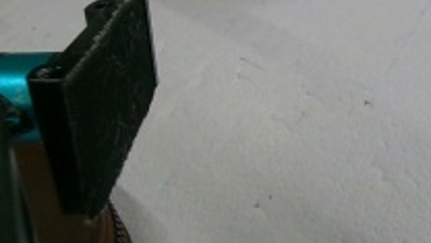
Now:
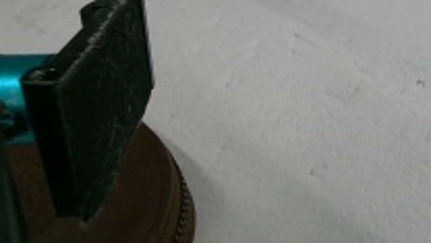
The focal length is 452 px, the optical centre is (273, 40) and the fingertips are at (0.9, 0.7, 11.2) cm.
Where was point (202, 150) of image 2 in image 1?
[143, 187]
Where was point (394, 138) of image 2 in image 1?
[341, 163]
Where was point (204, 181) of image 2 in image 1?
[144, 221]
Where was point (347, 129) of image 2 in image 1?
[292, 157]
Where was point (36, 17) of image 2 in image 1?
out of view
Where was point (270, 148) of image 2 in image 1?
[214, 181]
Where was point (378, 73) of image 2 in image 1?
[325, 95]
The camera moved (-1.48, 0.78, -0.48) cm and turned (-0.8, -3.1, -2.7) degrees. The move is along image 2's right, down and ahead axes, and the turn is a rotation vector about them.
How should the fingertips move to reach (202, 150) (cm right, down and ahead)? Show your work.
Same point in image 1: (143, 187)
Lens distortion: small
Without the rotation = (143, 187) rotated by (0.8, 3.1, 2.7) degrees = (163, 172)
Disparity in x = 163 - 202 = -39 px
Pixels from centre = 163 - 273 = -110 px
Depth = (focal length * move right - pixels from centre * move ahead) / disparity = (452 * (-1.48) - (-110) * (-0.48)) / (-39) = (-668.96 - 52.8) / (-39) = -721.76 / (-39) = 18.5 cm
Right of the camera = (x - centre x) * depth / focal length = (202 - 273) * 18.5 / 452 = -2.9 cm
Down from the camera = (y - centre y) * depth / focal length = (150 - 40) * 18.5 / 452 = 4.5 cm
Offset = (right, down, depth) - fingertips = (-2.9, 4.5, 18.5) - (0.9, 0.7, 11.2) = (-3.8, 3.8, 7.3) cm
Between the fingers? no
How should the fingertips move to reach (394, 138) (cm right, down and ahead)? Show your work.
Same point in image 1: (341, 163)
Lens distortion: small
Without the rotation = (341, 163) rotated by (0.8, 3.1, 2.7) degrees = (360, 161)
Disparity in x = 360 - 394 = -34 px
Pixels from centre = 360 - 273 = 87 px
Depth = (focal length * move right - pixels from centre * move ahead) / disparity = (452 * (-1.48) - 87 * (-0.48)) / (-34) = (-668.96 - (-41.76)) / (-34) = -627.2 / (-34) = 18.4 cm
Right of the camera = (x - centre x) * depth / focal length = (394 - 273) * 18.4 / 452 = 4.9 cm
Down from the camera = (y - centre y) * depth / focal length = (138 - 40) * 18.4 / 452 = 4.0 cm
Offset = (right, down, depth) - fingertips = (4.9, 4.0, 18.4) - (0.9, 0.7, 11.2) = (4.0, 3.3, 7.2) cm
Between the fingers? no
